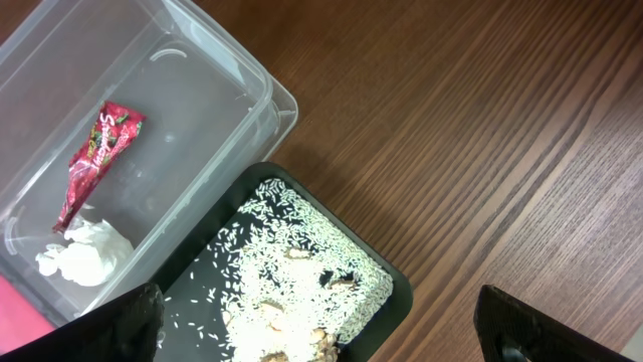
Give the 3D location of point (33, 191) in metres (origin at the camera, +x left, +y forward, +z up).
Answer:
(0.295, 0.334, -0.012)

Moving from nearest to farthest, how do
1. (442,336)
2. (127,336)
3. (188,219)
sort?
(127,336) → (188,219) → (442,336)

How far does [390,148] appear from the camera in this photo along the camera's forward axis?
1.063 ft

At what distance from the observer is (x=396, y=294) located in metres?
0.307

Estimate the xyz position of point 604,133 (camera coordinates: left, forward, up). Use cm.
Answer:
(-28.1, 31.8, 4.6)

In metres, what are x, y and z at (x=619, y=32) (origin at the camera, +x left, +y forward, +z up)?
(-0.303, 0.326, 0.148)

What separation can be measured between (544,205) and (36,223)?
0.509m

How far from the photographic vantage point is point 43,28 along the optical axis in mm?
255

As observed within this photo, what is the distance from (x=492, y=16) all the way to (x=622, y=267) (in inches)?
10.83

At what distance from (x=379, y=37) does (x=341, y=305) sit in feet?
0.885

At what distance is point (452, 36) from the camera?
0.331 metres

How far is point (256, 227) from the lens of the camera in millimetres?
322

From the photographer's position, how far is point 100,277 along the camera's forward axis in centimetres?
29.3

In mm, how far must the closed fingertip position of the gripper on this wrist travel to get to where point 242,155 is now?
194

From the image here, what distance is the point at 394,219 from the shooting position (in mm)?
318

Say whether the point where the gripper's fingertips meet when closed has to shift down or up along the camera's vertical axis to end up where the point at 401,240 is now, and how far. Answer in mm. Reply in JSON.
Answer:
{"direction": "down", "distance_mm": 24}

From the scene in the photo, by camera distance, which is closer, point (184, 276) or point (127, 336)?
point (127, 336)

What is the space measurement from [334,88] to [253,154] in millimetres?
105

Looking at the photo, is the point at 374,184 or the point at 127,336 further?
the point at 374,184

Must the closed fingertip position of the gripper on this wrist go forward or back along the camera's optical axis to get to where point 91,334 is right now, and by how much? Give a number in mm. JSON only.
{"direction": "back", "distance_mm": 28}

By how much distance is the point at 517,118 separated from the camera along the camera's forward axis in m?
0.322

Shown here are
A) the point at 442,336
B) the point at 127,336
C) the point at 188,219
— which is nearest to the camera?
the point at 127,336

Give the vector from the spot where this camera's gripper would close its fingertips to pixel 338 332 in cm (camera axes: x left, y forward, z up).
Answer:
(-1.9, 21.4, -11.0)

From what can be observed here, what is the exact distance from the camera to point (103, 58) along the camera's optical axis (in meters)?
0.320

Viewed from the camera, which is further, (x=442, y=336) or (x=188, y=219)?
(x=442, y=336)

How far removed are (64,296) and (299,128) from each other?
0.288m

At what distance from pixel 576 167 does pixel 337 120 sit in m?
0.239
